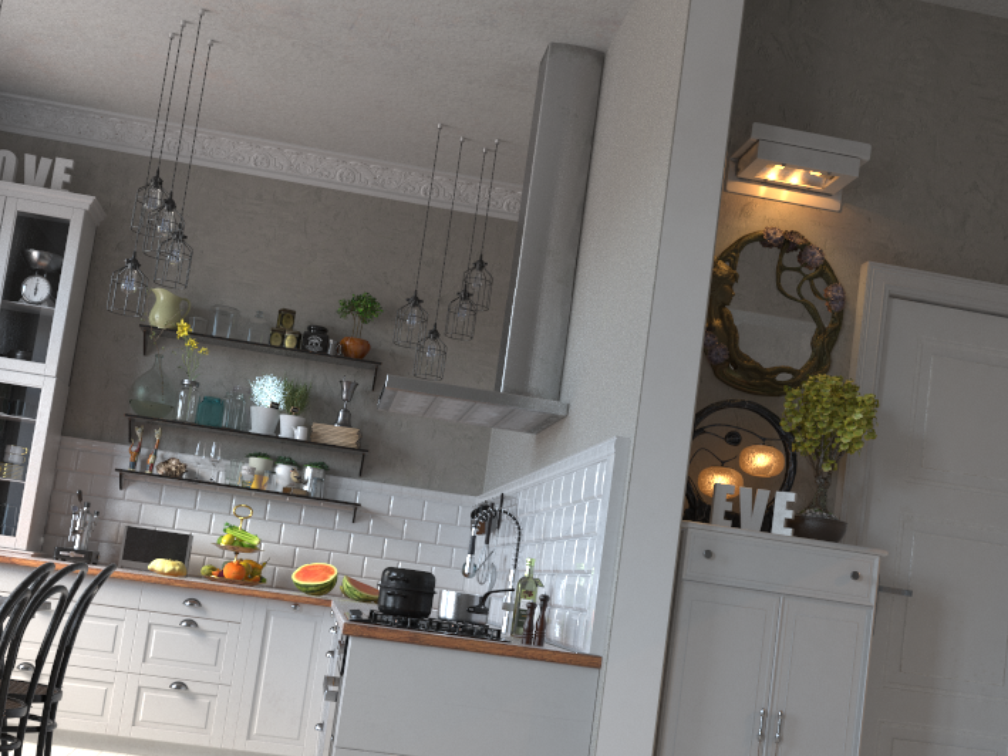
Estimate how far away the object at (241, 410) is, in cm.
700.0
